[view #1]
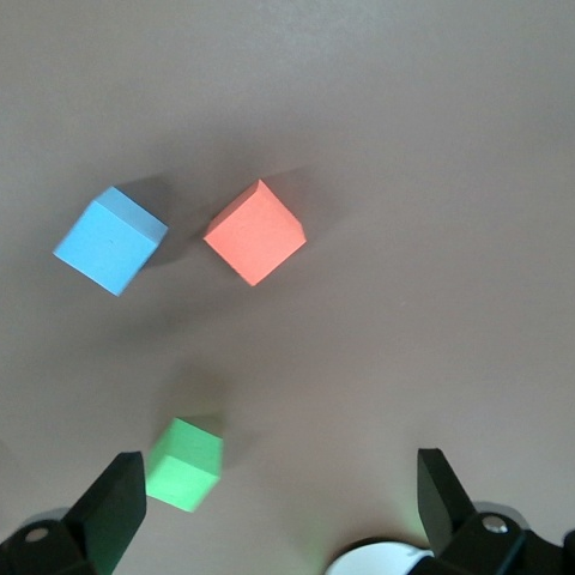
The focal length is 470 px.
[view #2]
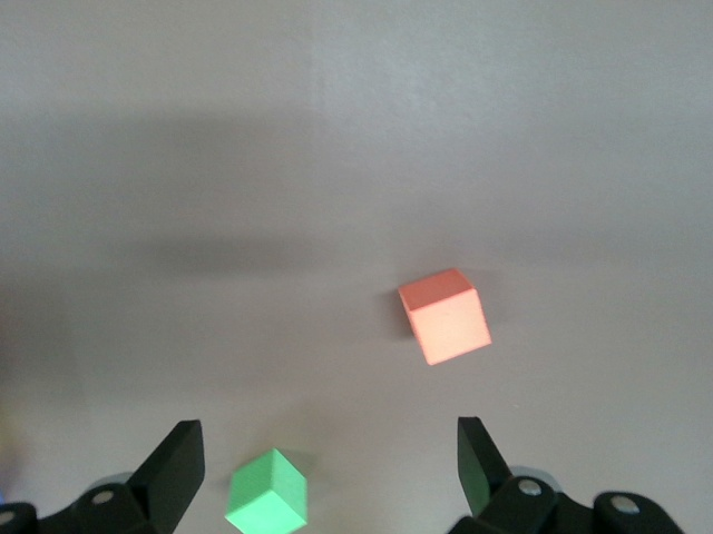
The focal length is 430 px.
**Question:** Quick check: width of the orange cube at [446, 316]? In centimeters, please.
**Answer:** 6.6 centimeters

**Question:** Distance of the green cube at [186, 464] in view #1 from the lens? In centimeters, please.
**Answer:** 48.0 centimeters

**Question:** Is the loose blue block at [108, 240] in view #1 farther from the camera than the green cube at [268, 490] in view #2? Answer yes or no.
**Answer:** no

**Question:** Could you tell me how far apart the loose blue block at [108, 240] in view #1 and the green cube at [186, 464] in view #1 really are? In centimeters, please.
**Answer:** 24.7 centimeters

